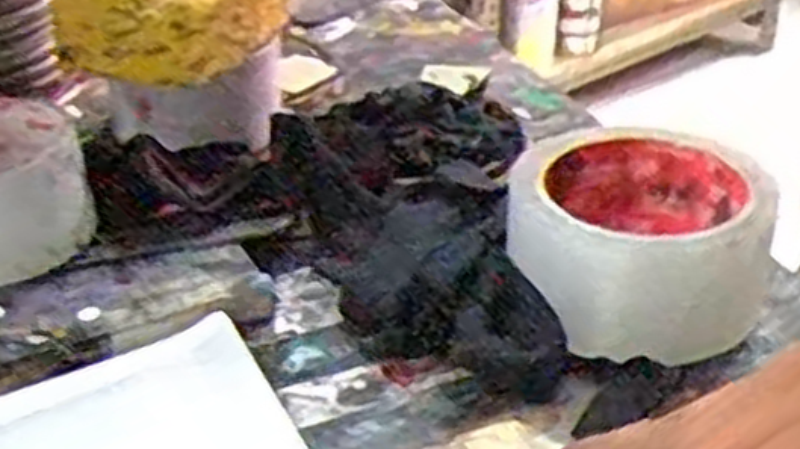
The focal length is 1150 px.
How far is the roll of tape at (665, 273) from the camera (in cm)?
44.3
